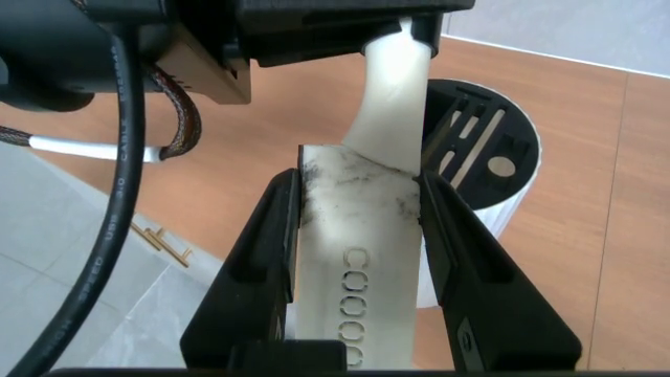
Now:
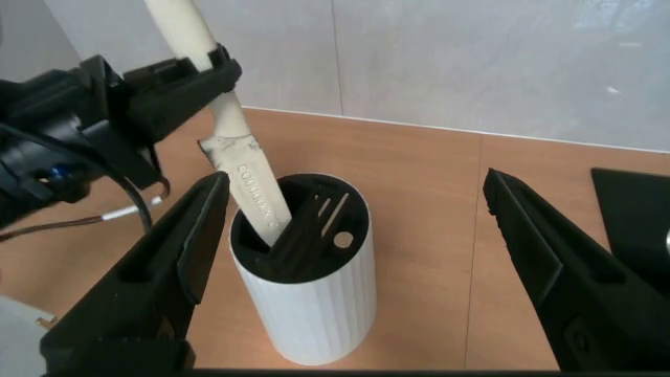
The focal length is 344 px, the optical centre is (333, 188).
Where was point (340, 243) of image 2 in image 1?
[498, 170]
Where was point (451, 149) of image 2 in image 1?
[585, 86]
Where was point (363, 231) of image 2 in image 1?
[532, 160]
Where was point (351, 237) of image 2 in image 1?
[512, 164]
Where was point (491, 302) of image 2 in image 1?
[630, 272]
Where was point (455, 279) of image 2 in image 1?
[583, 239]
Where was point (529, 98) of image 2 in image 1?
out of view
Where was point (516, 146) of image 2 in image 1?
out of view
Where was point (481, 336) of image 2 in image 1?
[615, 310]
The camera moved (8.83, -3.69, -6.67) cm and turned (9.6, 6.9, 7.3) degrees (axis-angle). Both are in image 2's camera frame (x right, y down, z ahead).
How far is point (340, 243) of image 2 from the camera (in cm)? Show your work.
Match in image 1: (498, 170)
Lens distortion: small
Without the rotation = (498, 170) rotated by (-9.6, -6.9, -7.3) degrees = (450, 210)
Disparity in x = 450 - 340 = 110 px
Pixels from centre = 450 - 333 = 117 px
Depth = (focal length * move right - pixels from centre * move ahead) / disparity = (344 * 8.83 - 117 * (-6.67)) / 110 = (3037.52 - (-780.39)) / 110 = 3817.91 / 110 = 34.7 cm
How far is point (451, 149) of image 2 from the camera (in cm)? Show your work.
Match in image 1: (585, 86)
Lens distortion: small
Without the rotation = (585, 86) rotated by (-9.6, -6.9, -7.3) degrees = (509, 126)
Disparity in x = 509 - 451 = 58 px
Pixels from centre = 509 - 333 = 176 px
Depth = (focal length * move right - pixels from centre * move ahead) / disparity = (344 * 8.83 - 176 * (-6.67)) / 58 = (3037.52 - (-1173.92)) / 58 = 4211.44 / 58 = 72.6 cm
